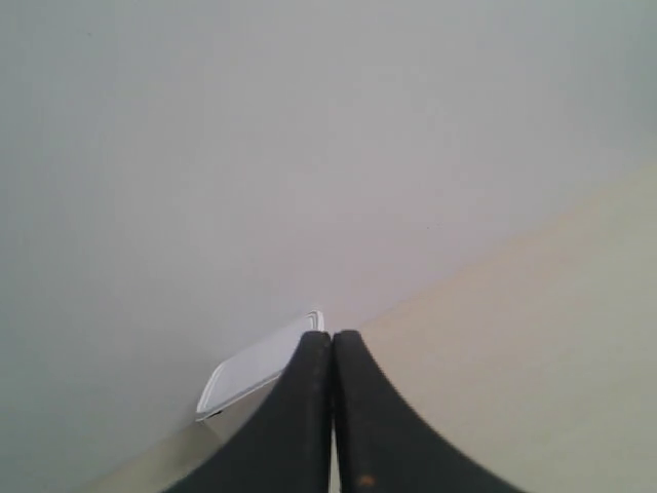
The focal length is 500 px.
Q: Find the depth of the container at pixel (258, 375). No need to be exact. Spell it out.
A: Sixty-seven centimetres.
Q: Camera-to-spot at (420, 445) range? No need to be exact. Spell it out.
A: Seven centimetres.
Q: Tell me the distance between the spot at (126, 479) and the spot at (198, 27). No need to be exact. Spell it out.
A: Sixty-seven centimetres.
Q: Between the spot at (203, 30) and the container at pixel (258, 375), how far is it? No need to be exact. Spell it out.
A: Forty-five centimetres.
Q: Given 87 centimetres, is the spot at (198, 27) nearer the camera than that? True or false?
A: True.
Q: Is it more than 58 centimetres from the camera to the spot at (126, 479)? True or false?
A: True.
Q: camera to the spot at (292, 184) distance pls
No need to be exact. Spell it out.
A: Seventy-one centimetres.
